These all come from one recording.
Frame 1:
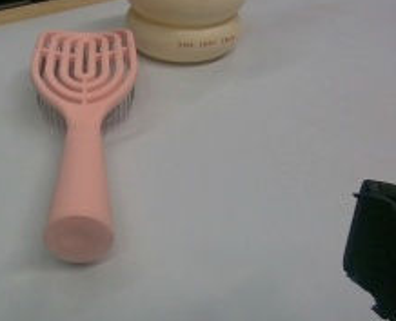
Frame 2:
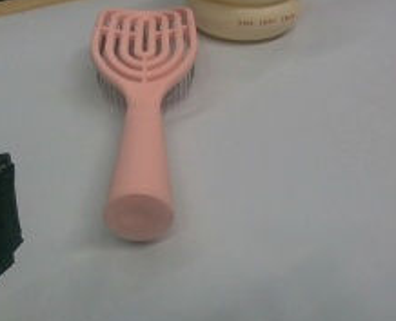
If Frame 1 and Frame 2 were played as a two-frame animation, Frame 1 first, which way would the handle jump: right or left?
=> right
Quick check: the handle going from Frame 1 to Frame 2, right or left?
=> right
